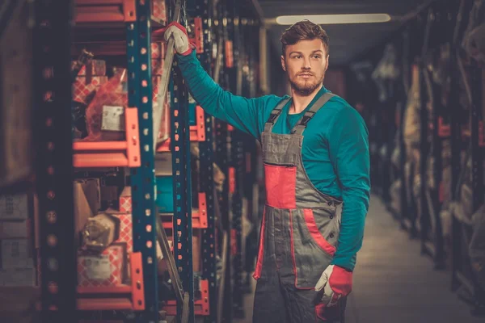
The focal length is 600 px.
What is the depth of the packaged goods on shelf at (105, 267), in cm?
248.8
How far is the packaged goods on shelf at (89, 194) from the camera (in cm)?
293.6
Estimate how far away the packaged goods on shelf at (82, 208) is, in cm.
271.5
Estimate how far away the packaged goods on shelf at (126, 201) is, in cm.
285.4
